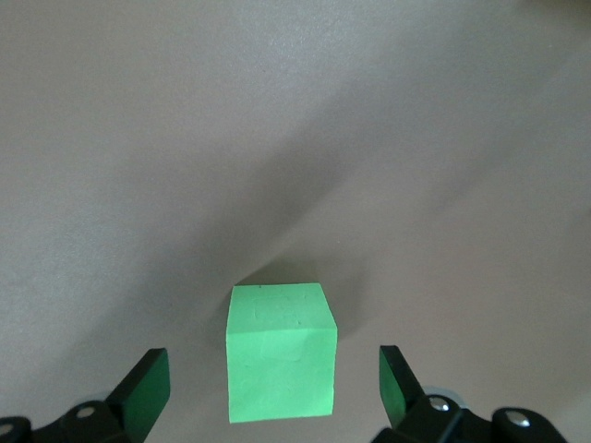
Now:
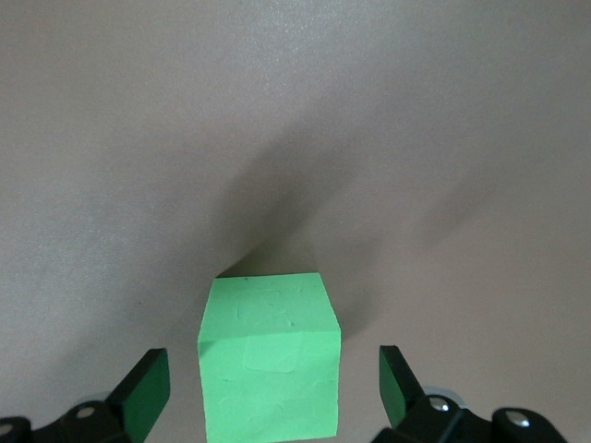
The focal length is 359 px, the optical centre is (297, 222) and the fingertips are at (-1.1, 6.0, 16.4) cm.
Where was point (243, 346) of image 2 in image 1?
[261, 339]
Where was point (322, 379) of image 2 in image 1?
[322, 367]
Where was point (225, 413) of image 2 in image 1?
[245, 393]
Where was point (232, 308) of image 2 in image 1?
[250, 310]
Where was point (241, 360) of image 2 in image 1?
[259, 350]
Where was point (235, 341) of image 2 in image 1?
[255, 334]
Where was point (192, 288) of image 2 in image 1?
[214, 293]
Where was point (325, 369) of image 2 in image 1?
[324, 359]
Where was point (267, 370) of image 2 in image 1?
[279, 359]
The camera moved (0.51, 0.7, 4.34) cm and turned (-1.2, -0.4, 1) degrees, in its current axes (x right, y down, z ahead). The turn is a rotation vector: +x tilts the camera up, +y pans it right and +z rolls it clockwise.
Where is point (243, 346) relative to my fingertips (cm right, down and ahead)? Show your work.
Match in image 1: (261, 339)
Lens distortion: small
Without the rotation = (261, 339) rotated by (1.2, 0.4, -1) degrees = (266, 331)
Shift in x = 266 - 243 = 23 px
Pixels from centre = 266 - 297 = -31 px
Depth = (focal length · move right - pixels from centre · move ahead) / shift = (359 · 0.51 - (-31) · 4.34) / 23 = (183.09 - (-134.54)) / 23 = 317.63 / 23 = 13.8 cm
Right of the camera = (x - centre x) · depth / focal length = (243 - 297) · 13.8 / 359 = -2.1 cm
Down from the camera = (y - centre y) · depth / focal length = (346 - 222) · 13.8 / 359 = 4.8 cm
From the fingertips = (right, down, depth) - fingertips = (-2.1, 4.8, 13.8) - (-1.1, 6.0, 16.4) = (-1.0, -1.2, -2.6) cm
Between the fingers? maybe
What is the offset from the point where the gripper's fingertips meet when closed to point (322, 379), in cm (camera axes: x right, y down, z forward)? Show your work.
Match in image 1: (322, 367)
Lens distortion: small
Without the rotation = (322, 367) rotated by (1.2, 0.4, -1) degrees = (327, 358)
Shift in y = 358 - 379 = -21 px
Pixels from centre = 358 - 222 = 136 px
Depth = (focal length · move down - pixels from centre · move ahead) / shift = (359 · 0.7 - 136 · 4.34) / (-21) = (251.3 - 590.24) / (-21) = -338.94 / (-21) = 16.1 cm
Right of the camera = (x - centre x) · depth / focal length = (322 - 297) · 16.1 / 359 = 1.1 cm
Down from the camera = (y - centre y) · depth / focal length = (379 - 222) · 16.1 / 359 = 7.0 cm
From the fingertips = (right, down, depth) - fingertips = (1.1, 7.0, 16.1) - (-1.1, 6.0, 16.4) = (2.2, 1.0, -0.3) cm
Between the fingers? maybe
